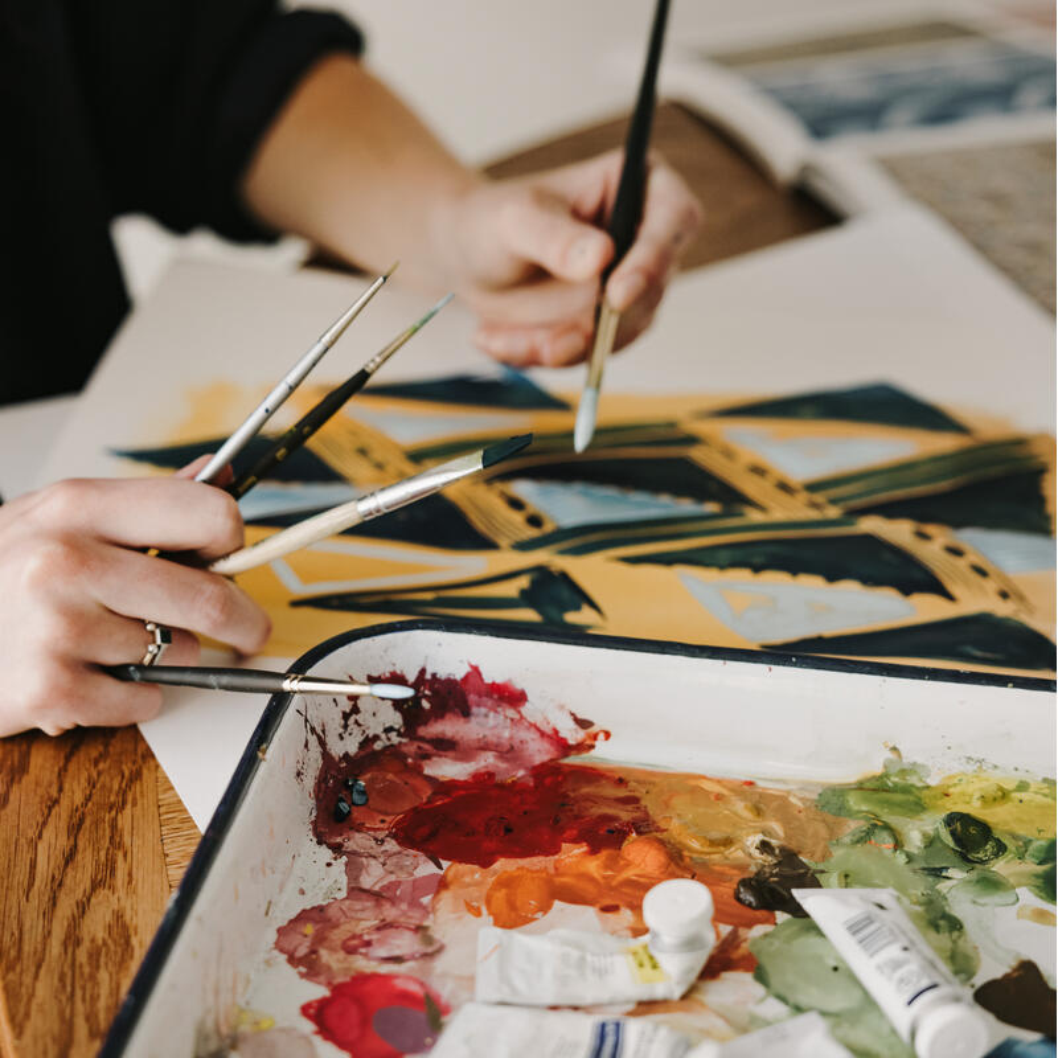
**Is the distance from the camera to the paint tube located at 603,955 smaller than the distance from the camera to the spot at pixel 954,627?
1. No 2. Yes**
2

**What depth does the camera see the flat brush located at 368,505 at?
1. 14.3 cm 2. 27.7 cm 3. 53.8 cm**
3

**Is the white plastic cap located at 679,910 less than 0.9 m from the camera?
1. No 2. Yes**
2

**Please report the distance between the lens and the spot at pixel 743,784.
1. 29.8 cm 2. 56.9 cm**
2

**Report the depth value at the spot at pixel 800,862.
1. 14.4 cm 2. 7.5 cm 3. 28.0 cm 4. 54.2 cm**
4

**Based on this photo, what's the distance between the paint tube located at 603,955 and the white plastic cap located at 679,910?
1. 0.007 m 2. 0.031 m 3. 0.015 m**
2

